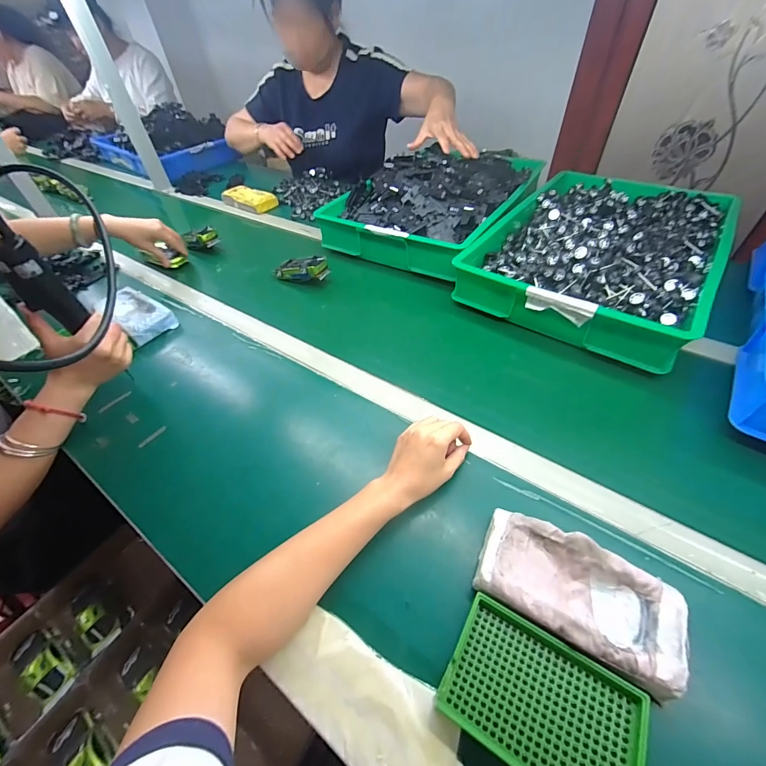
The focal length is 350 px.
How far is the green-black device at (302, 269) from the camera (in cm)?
72.8
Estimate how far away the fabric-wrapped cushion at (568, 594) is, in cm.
31.9
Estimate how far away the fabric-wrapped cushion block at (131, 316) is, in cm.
66.0
